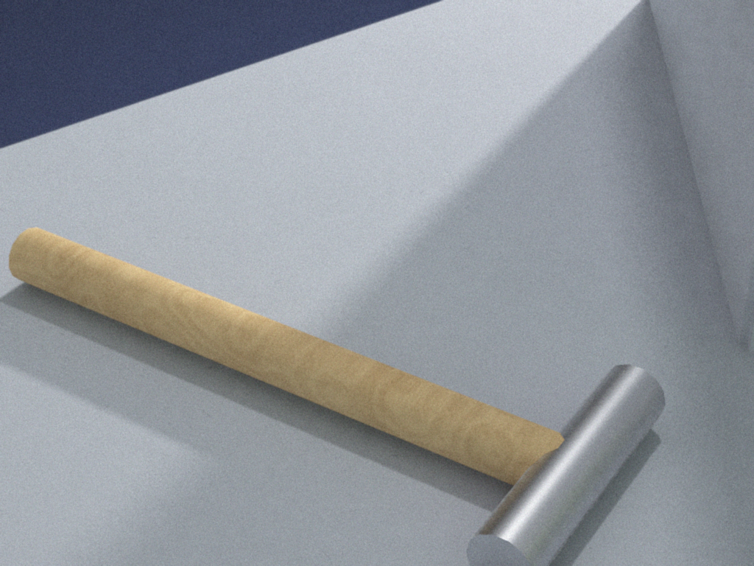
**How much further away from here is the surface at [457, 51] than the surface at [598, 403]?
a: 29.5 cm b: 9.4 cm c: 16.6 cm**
a

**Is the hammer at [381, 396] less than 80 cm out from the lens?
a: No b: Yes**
b

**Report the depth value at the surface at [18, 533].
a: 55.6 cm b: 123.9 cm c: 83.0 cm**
a

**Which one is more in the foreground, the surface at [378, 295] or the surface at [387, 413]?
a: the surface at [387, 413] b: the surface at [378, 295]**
a

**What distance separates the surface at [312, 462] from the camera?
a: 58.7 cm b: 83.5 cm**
a

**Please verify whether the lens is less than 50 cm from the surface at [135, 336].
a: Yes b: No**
b

